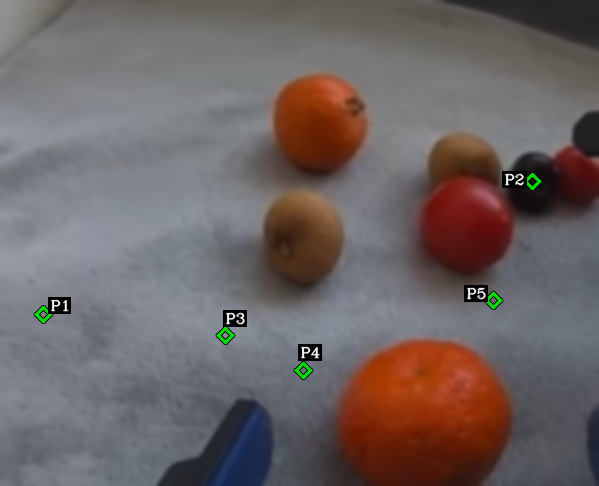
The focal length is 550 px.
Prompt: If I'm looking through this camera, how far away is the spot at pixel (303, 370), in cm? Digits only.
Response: 14.5

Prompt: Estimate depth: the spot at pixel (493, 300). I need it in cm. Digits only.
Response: 16.9

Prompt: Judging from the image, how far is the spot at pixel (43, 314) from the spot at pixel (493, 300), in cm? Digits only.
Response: 14.3

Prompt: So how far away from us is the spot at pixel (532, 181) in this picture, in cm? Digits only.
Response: 19.5

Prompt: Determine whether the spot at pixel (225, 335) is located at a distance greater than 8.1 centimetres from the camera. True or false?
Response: true

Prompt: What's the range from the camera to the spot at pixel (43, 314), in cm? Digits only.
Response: 15.3

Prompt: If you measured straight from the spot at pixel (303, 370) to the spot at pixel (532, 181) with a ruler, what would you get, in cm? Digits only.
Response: 11.7

